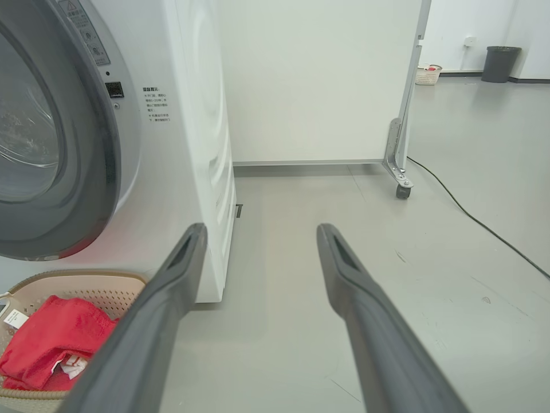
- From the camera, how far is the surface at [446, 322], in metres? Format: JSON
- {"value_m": 0.565}
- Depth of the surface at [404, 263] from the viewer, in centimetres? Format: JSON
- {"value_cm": 71.6}
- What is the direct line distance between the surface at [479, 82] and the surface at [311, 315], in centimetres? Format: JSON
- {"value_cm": 332.8}
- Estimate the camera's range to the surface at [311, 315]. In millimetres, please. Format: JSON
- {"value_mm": 580}
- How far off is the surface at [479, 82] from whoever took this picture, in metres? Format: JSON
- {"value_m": 2.910}
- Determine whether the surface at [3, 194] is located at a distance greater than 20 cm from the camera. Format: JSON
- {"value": true}
